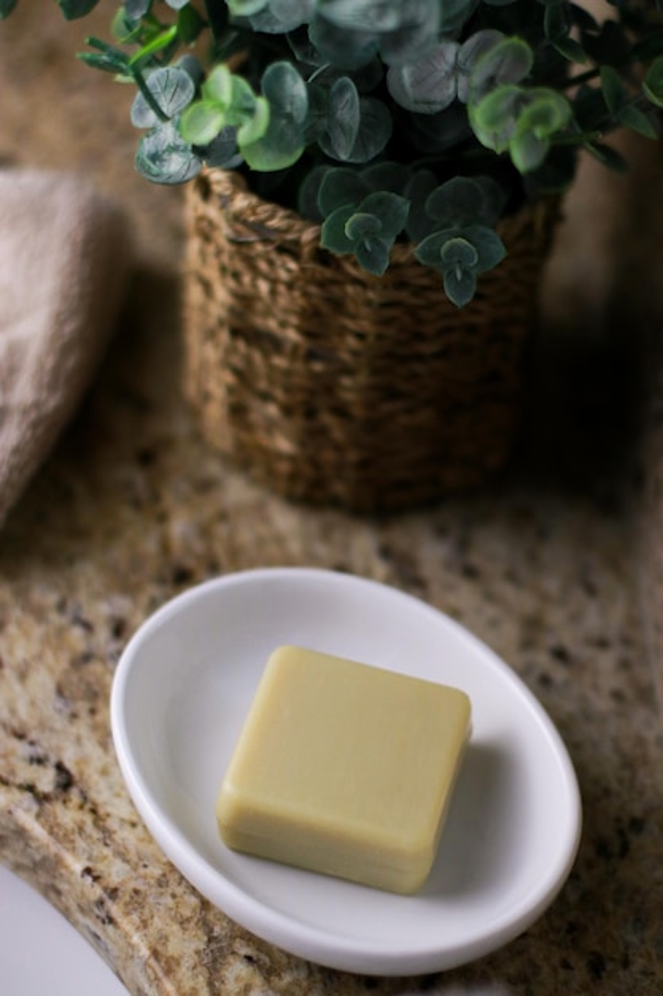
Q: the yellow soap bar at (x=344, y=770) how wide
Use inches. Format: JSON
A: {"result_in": 2.6}
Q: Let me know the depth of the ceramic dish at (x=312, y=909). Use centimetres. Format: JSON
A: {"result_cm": 52.3}
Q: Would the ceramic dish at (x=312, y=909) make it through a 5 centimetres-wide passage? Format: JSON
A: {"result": false}
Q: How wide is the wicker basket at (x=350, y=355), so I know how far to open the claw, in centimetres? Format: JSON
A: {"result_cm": 11.3}
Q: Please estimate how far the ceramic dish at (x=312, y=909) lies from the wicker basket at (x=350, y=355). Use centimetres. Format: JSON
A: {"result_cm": 17.3}
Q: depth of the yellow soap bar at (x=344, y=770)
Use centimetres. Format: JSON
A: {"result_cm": 52.5}
